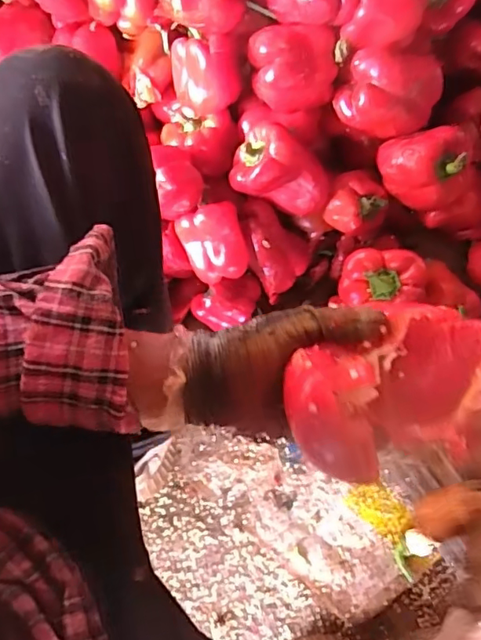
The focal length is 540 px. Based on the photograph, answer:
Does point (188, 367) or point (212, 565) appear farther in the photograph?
point (212, 565)

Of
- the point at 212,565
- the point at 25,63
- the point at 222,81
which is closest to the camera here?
the point at 25,63

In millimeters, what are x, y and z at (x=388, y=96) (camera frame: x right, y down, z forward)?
(172, -261, 614)

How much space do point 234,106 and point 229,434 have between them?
1.430ft

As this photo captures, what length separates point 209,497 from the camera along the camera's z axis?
2.409ft

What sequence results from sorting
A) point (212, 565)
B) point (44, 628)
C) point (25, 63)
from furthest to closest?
1. point (212, 565)
2. point (25, 63)
3. point (44, 628)

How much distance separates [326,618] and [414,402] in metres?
0.432

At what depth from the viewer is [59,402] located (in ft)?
1.037

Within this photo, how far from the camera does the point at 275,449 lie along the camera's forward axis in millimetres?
738

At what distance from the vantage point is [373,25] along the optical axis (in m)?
0.598

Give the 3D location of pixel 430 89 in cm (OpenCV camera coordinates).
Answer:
(22.3, -27.1, 61.6)

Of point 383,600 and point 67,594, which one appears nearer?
point 67,594

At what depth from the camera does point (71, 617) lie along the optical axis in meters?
0.304

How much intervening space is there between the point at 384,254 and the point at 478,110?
22.1 cm

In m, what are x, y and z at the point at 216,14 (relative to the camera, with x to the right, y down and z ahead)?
(-0.028, -0.352, 0.607)

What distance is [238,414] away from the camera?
348mm

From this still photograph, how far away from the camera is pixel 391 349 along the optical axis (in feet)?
1.161

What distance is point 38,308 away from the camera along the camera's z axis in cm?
30.3

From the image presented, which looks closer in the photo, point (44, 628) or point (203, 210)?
point (44, 628)

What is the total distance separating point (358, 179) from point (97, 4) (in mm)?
393

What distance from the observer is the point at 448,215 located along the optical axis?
0.673 metres

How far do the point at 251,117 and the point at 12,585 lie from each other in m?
0.590

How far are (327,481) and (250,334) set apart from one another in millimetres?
448
